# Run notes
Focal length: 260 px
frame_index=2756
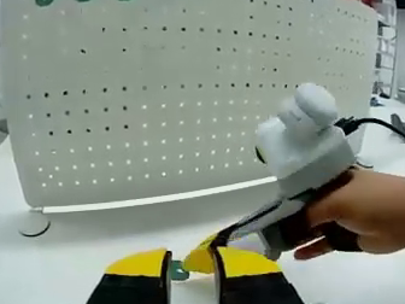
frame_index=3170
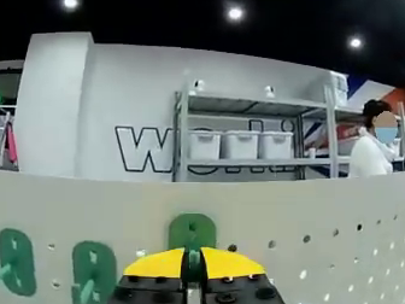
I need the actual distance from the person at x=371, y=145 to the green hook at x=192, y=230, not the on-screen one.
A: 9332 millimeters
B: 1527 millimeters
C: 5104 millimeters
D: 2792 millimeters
B
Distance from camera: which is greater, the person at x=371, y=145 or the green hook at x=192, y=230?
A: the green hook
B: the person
B
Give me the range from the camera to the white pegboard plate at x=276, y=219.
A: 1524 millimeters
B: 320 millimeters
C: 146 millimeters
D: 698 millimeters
C
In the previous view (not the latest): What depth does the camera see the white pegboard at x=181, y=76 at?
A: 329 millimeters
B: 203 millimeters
A
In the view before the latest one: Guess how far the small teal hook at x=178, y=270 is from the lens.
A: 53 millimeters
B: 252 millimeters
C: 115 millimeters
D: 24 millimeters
B
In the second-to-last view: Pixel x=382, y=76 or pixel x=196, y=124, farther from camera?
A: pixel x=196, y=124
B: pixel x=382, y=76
B
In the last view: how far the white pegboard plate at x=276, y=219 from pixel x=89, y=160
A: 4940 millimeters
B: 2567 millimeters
B
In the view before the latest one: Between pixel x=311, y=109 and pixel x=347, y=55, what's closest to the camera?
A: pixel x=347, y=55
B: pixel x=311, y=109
B
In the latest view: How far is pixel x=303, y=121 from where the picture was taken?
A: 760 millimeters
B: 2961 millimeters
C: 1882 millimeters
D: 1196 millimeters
B
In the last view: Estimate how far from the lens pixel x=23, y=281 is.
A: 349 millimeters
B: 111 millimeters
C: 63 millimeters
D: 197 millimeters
B
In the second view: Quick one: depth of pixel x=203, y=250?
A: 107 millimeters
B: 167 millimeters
A
